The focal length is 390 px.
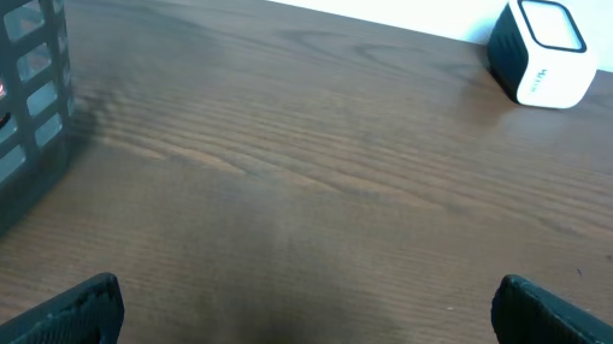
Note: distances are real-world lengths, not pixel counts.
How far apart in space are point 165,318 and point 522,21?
0.469 metres

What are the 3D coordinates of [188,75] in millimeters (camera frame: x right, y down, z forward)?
(-117, -96, 384)

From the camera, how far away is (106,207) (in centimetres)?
26.0

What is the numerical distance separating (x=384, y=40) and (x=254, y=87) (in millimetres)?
222

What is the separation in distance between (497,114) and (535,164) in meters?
0.077

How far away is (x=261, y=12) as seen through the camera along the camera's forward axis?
1.683 feet

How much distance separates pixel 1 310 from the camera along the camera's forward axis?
205mm

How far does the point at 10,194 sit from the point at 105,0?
334 mm

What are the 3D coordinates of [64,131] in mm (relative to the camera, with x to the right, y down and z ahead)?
(-156, -26, 249)

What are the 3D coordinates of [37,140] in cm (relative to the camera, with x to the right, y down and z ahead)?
(-15.7, -1.9, 22.6)

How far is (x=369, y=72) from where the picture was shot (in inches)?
17.48

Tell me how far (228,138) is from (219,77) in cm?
9.4

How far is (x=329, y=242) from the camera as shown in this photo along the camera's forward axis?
0.888ft

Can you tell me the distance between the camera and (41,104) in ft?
0.715

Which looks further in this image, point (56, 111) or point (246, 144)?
point (246, 144)

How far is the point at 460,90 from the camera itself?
45.2cm

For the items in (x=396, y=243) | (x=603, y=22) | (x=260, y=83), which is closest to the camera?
(x=396, y=243)

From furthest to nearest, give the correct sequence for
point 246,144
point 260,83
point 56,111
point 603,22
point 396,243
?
point 603,22 > point 260,83 > point 246,144 > point 396,243 > point 56,111

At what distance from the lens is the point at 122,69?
0.372 metres

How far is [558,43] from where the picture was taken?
1.417 feet

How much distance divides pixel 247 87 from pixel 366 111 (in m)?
0.121

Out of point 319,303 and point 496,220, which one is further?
point 496,220

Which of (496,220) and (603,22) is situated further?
(603,22)
